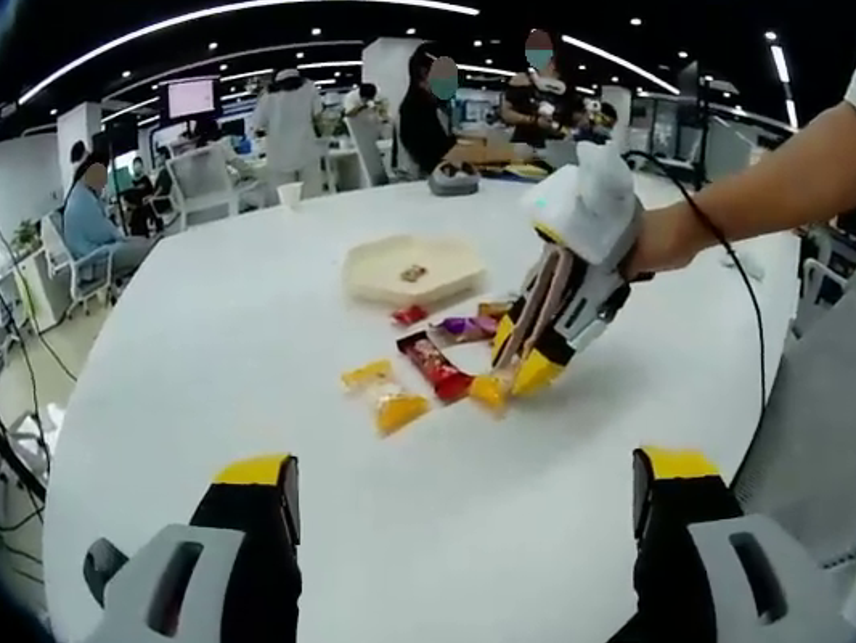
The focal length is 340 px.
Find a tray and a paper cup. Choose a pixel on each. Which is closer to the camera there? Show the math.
Tray: pixel (373, 267), depth ≈ 52.1 cm
Paper cup: pixel (291, 192), depth ≈ 83.2 cm
Depths: 52.1 < 83.2
Answer: tray
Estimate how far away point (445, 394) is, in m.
0.299
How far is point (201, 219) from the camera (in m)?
1.654
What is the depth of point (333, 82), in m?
5.027
